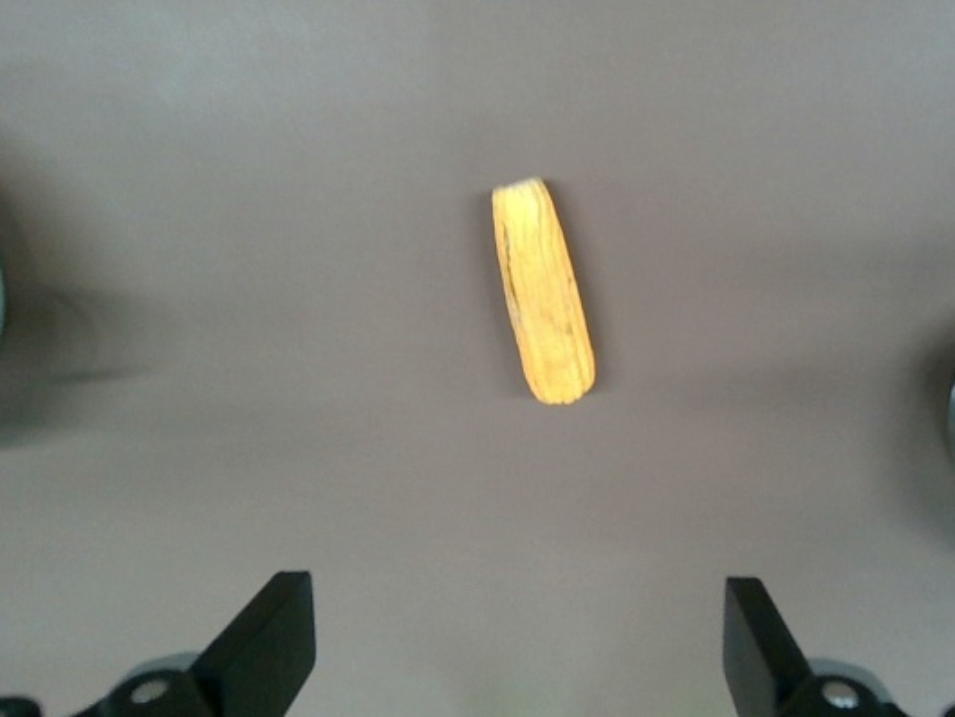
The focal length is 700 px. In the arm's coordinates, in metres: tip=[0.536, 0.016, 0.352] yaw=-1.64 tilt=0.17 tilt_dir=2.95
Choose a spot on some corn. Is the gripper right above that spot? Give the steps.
Corn: at (544, 291)
Going straight down, the gripper lands at: (559, 298)
Gap right in the picture ≈ -0.009 m
Gap up in the picture ≈ 0.004 m
Picture right, in the arm's axes = (cos(yaw), sin(yaw)) = (cos(-1.64), sin(-1.64)) = (-0.069, -0.998)
Picture up, in the arm's axes = (-sin(yaw), cos(yaw)) = (0.998, -0.069)
Move = gap right · picture right + gap up · picture up = -0.009 · (-0.069, -0.998) + 0.004 · (0.998, -0.069) = (0.005, 0.009) m
Goal = tip + move = (0.536, 0.016) + (0.005, 0.009) = (0.541, 0.025) m
Length of the move = √(0.005² + 0.009²) = 0.010 m
Lined up (within 0.02 m)? 0.010 < 0.02, so yes
